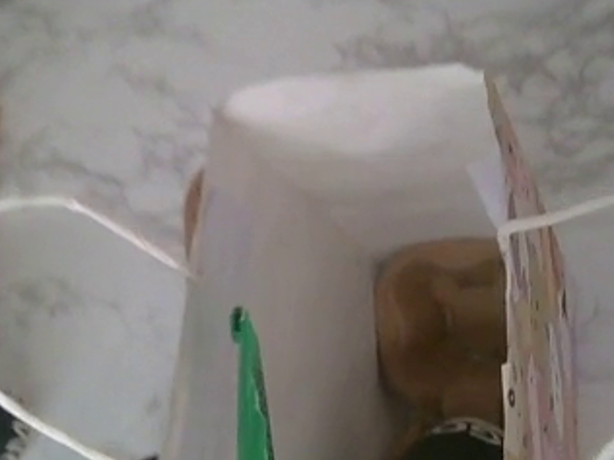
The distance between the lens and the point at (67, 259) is 67.1 cm.
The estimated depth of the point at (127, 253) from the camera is 64.5 cm.
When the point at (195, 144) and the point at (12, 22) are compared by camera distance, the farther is the point at (12, 22).
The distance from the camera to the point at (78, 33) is 76.4 cm.
